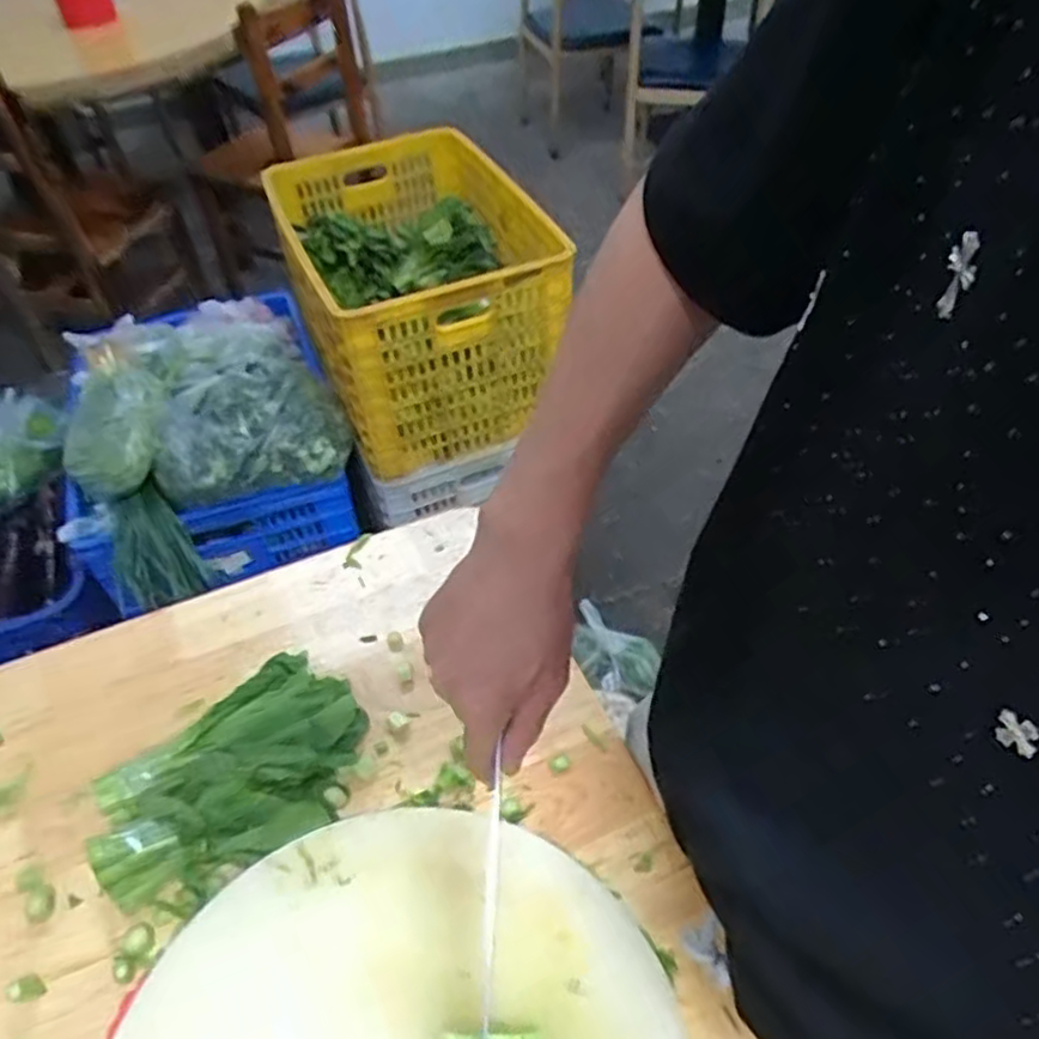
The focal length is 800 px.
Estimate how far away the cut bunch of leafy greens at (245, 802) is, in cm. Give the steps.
Edges: (99, 884), (357, 700)
Real size ~ 24.9 cm
Apparent size = sqrt((357 - 99)**2 + (884 - 700)**2) = 317 px
Depth = focal length * real size / apparent size = 800 * 24.9 / 317 = 62.8 cm
